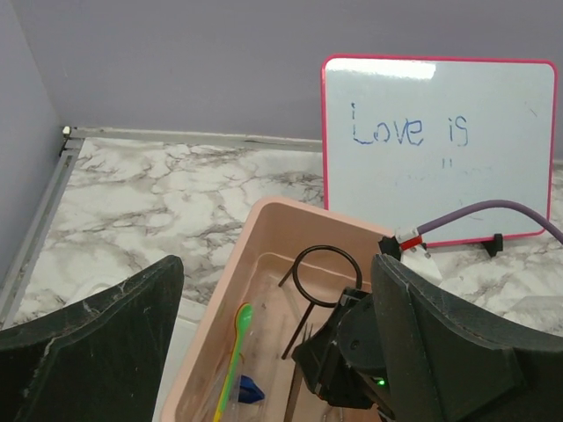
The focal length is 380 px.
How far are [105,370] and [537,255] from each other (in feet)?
2.538

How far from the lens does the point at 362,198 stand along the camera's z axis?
58.5 cm

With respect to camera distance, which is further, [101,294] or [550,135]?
[550,135]

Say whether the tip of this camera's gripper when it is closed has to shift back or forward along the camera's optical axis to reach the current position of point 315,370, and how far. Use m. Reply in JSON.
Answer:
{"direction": "forward", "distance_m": 0.192}

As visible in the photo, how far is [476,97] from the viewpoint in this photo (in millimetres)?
601

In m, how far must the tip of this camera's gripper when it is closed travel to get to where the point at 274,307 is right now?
0.405

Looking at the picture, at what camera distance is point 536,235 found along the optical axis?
0.660 metres

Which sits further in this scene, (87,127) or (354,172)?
(87,127)

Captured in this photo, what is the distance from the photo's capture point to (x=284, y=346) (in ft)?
1.647

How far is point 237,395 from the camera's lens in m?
0.400

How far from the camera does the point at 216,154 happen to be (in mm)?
722

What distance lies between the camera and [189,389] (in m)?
0.340

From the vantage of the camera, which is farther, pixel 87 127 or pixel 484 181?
pixel 87 127

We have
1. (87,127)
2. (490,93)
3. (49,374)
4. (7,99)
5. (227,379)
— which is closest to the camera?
(49,374)

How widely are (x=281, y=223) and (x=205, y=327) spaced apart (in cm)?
17.9

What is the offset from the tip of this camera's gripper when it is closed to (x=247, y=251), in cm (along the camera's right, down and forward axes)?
(-3.8, 2.6, 29.8)

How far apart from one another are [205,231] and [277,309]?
17.1cm

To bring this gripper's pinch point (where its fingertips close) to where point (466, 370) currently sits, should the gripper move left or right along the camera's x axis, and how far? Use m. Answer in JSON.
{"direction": "right", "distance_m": 0.035}

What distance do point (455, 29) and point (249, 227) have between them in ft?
1.649

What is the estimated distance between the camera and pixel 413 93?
58.1cm

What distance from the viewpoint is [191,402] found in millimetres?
351

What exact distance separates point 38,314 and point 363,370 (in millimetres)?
457

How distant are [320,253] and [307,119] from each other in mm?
338

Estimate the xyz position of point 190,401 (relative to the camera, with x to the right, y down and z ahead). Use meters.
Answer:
(-0.083, 0.173, 0.347)

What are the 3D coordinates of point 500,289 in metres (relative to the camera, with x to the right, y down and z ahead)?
(0.362, 0.130, 0.609)

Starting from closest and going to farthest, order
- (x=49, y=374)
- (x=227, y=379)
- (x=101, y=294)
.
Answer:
(x=49, y=374)
(x=101, y=294)
(x=227, y=379)

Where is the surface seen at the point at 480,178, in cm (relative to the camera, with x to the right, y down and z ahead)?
(33.3, -5.5, 62.0)
